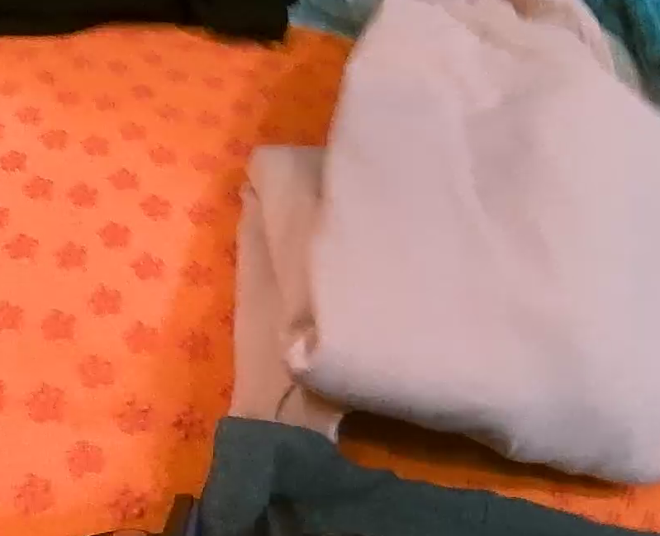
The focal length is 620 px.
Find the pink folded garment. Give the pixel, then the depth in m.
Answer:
(505, 280), 0.181 m

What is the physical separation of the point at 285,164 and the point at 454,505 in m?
0.129

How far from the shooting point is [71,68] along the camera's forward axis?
0.837ft

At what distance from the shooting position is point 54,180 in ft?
0.700

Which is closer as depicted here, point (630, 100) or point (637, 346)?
point (637, 346)

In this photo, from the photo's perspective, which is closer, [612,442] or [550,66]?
[612,442]

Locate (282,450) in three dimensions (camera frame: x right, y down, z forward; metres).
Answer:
(-0.011, 0.044, 0.147)

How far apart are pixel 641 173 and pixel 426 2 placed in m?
0.118

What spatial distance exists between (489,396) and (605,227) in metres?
0.093

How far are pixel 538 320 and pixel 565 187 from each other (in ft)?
0.203

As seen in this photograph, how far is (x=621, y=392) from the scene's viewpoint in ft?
0.629

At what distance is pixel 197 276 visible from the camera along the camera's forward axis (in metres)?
0.213

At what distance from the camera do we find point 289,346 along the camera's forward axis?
0.496 feet

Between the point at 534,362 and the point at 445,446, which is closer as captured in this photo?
the point at 534,362

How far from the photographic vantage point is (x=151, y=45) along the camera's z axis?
28.6cm

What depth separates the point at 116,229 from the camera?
8.31 inches

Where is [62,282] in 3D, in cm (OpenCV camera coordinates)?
(-8.7, 0.3, 18.9)

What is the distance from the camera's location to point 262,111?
0.284 metres
